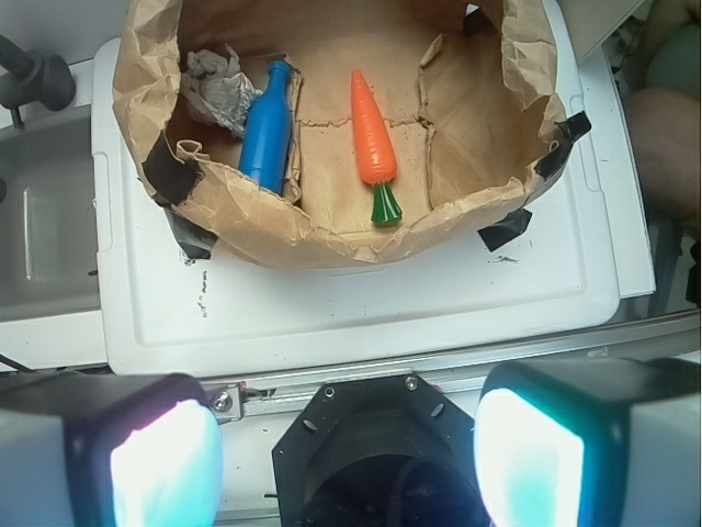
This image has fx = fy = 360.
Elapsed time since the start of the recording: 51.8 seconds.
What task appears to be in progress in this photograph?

Picking or placing toy objects

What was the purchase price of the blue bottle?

The price of the blue bottle cannot be determined from the photograph.

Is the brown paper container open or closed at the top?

The brown paper container is open at the top.

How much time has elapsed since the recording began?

The elapsed time since the recording began is 51.8 seconds.

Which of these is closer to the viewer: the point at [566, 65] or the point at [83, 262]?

The point at [566, 65]

